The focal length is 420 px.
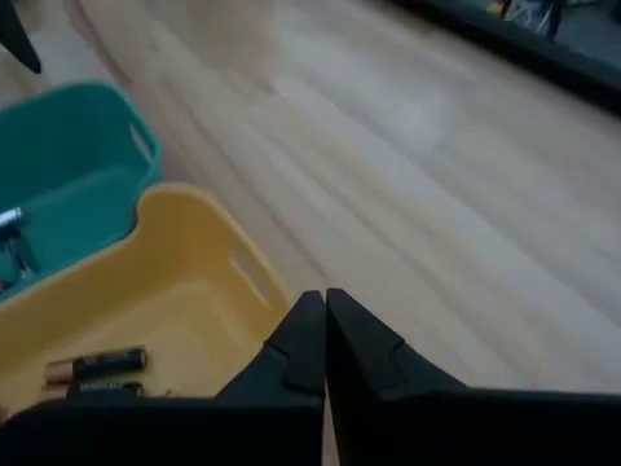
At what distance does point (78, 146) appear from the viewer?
24.6 cm

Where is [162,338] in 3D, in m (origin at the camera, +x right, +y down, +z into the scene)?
(-0.070, 0.050, 0.193)

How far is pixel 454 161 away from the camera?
26.5 centimetres

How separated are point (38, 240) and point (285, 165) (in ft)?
0.499

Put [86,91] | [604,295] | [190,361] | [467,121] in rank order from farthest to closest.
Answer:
[467,121] > [86,91] > [604,295] > [190,361]

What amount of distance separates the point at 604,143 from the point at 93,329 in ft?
1.020

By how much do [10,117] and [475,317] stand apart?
10.23 inches

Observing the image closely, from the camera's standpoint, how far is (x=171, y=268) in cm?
20.4

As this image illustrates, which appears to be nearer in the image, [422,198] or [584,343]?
[584,343]

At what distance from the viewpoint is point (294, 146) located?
276 millimetres

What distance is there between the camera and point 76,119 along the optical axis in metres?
0.238

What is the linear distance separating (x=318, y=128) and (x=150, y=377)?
0.187 meters

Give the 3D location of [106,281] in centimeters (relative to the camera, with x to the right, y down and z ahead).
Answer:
(-9.4, 2.2, 18.6)

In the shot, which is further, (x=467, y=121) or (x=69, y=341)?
(x=467, y=121)

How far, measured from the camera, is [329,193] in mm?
250

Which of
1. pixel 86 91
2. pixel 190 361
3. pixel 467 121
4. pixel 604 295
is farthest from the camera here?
pixel 467 121

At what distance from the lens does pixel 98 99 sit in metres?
0.234

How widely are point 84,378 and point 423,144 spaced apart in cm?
23.1

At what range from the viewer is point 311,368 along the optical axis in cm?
6.6

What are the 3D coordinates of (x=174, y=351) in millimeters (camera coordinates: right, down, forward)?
(-63, 55, 189)

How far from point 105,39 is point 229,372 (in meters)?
0.338

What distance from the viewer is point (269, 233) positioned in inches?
9.13
